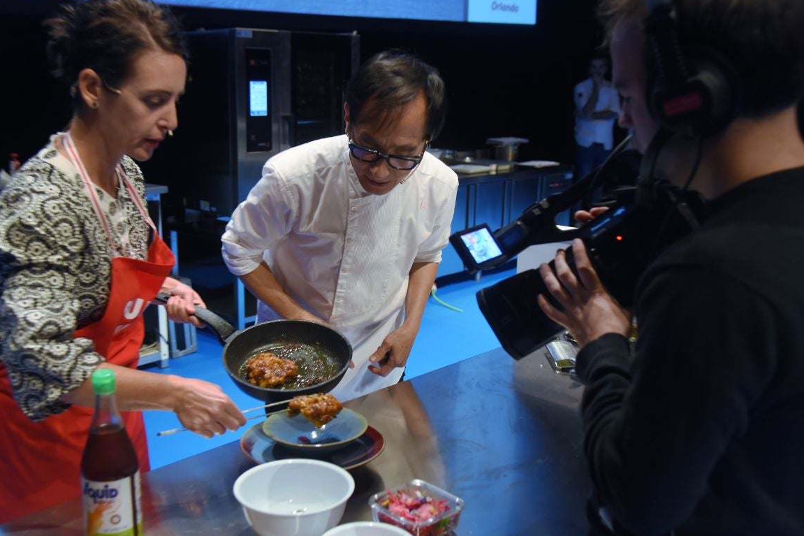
Q1. I'd like to know which is nearer the camera: the frying pan or the small white bowl seen at <293, 500>.
A1. small white bowl

Q2. how long the dark blue plate seen at <332, 456> in real life
Measure in meters. Just the number.
A2. 0.25

Q3. What's the actual width across the video camera, in meters? Just the number.
A3. 0.19

Q4. How far away from the viewer does the bottle with orange liquid sit, in meters? Just the number.
A4. 1.63

Q5. What's the length of the vector from the bottle with orange liquid seen at <110, 481> to the video camera seen at <603, 243>, in meters? Just the number.
A5. 0.80

